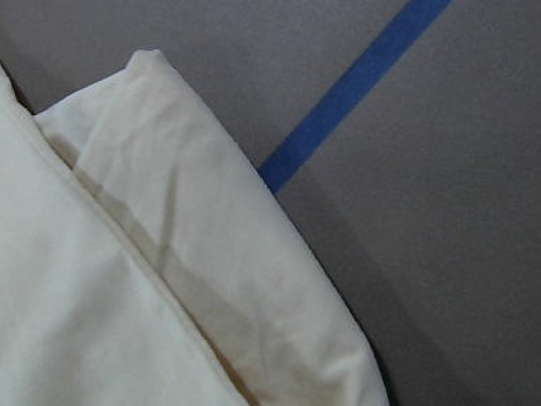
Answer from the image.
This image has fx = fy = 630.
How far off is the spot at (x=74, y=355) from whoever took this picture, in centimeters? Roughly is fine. 21cm.
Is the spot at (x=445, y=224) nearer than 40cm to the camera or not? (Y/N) Y.
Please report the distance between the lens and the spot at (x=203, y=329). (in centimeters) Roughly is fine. 20cm.
